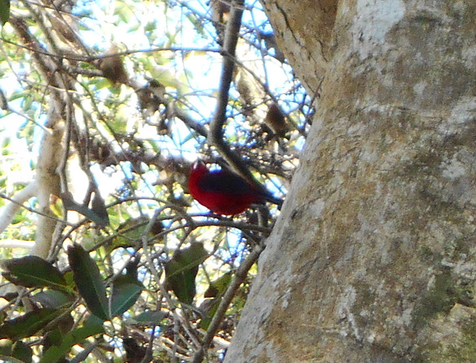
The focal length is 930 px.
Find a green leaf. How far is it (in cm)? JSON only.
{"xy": [88, 281], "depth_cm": 138.4}
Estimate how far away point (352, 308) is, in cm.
111.9
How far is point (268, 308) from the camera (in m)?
1.15
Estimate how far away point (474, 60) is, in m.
1.22
